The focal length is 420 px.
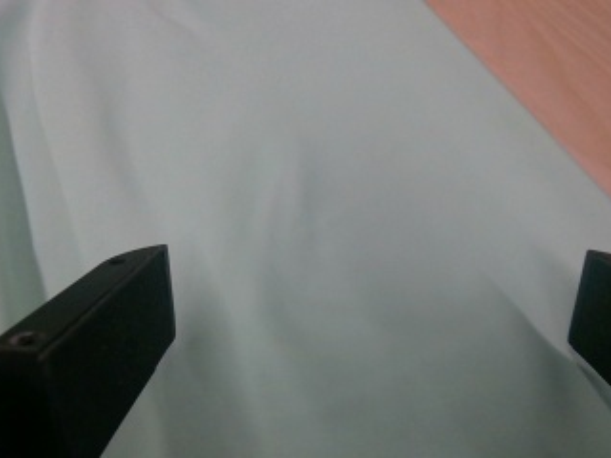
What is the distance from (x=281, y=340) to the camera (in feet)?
0.34

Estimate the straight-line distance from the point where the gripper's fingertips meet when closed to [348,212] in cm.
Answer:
1.4

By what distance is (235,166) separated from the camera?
128 mm

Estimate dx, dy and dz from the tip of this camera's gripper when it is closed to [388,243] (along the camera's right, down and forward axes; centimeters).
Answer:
(0.8, -0.3, 0.3)

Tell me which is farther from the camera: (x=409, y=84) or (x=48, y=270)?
(x=409, y=84)

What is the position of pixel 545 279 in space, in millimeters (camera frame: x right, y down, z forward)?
(65, 14, 108)

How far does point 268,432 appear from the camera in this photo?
3.72 inches

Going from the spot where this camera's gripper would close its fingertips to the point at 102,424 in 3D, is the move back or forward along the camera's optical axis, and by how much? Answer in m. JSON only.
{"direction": "back", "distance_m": 0.047}

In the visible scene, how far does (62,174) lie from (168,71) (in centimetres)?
5.0

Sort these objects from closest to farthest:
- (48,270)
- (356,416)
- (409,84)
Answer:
(356,416)
(48,270)
(409,84)

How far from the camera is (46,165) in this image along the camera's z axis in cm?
13.1

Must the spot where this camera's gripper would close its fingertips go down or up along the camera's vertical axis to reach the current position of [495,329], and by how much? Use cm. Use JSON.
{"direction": "down", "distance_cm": 1.9}

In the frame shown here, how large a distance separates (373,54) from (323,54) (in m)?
0.02

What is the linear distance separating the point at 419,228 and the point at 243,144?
60 mm

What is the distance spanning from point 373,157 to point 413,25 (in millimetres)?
65

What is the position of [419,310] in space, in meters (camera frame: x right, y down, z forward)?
(0.029, 0.021, 0.106)

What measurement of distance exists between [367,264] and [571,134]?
0.274 feet

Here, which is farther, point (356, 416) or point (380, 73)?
point (380, 73)

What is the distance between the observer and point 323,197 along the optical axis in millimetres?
122

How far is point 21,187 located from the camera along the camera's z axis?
127mm

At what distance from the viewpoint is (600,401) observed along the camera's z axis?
3.70 inches

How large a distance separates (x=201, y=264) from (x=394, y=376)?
58 millimetres

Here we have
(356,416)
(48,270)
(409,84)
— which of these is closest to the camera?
(356,416)

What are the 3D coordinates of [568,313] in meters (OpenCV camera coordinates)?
(0.069, 0.022, 0.104)

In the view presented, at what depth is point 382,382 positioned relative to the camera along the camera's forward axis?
3.86 inches

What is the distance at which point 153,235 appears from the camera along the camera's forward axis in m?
0.12

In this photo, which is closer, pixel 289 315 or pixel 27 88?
pixel 289 315
